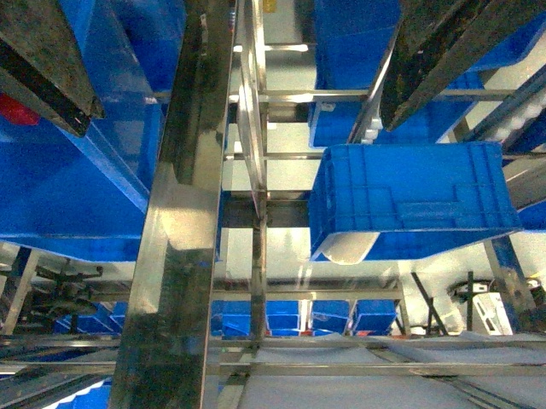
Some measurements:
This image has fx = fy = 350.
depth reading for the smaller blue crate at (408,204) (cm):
56.8
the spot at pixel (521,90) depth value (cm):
52.6
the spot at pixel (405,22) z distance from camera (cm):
8.6
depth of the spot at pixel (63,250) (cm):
86.3
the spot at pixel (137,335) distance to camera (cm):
15.0
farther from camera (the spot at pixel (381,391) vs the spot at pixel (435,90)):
spot at pixel (381,391)
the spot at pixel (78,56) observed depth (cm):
9.5
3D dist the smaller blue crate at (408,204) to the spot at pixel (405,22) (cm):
52.7
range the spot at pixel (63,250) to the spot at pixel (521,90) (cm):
100.8
